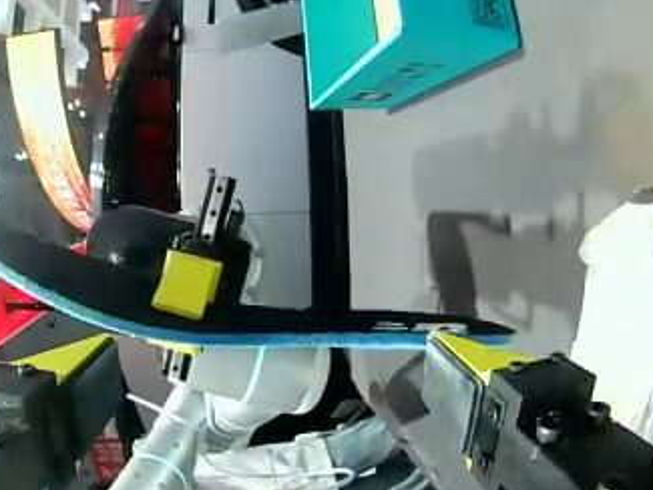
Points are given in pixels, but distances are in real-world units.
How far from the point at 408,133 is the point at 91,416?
0.634 meters

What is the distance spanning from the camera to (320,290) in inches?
110.06

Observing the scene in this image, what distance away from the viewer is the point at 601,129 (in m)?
0.292

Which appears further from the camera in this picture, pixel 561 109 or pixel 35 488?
pixel 561 109

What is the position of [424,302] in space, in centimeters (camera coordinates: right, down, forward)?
(15.5, 9.1, 65.3)

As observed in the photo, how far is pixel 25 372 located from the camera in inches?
2.90

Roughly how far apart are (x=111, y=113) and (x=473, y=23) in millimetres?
2537

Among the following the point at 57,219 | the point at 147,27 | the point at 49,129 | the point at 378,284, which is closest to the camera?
the point at 378,284

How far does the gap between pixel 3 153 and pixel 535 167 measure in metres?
7.566

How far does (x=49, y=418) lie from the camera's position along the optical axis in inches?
2.83

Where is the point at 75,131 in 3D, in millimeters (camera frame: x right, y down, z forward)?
(-4048, -1774, 5856)

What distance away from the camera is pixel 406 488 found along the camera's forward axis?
1.419 meters

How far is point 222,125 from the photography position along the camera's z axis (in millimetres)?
2470

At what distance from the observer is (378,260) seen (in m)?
0.838

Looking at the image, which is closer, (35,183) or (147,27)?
(147,27)

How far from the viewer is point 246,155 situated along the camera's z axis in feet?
8.338

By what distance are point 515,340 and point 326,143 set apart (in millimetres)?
2401

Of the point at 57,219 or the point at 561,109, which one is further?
the point at 57,219

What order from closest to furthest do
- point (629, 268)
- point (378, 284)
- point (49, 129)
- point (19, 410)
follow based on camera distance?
point (19, 410)
point (629, 268)
point (378, 284)
point (49, 129)

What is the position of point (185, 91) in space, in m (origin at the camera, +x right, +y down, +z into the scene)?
(-0.850, -0.933, 2.377)

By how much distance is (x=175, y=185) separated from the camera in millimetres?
2571

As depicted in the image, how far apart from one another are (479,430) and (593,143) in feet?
1.032

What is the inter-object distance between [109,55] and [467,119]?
719.8cm
